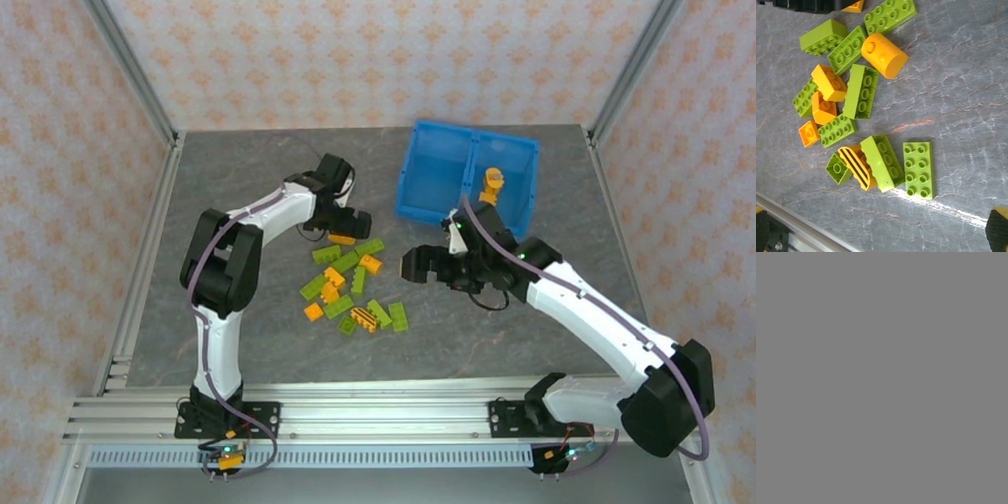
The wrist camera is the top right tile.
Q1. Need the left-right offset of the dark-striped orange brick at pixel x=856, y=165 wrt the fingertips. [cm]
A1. Left 2.5 cm.

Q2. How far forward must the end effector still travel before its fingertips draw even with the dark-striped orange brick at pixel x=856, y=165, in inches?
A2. 6.0 in.

